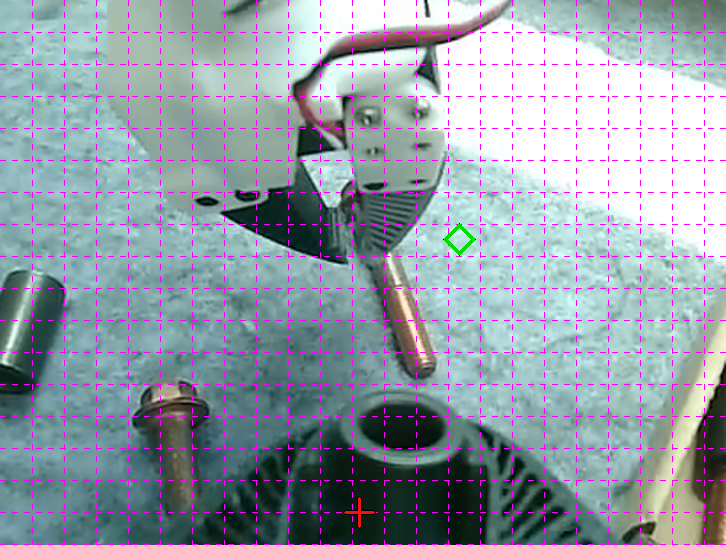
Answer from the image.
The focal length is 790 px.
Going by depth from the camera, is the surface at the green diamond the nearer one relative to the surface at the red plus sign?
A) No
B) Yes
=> A) No
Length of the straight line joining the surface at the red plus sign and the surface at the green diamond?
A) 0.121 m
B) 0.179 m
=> B) 0.179 m
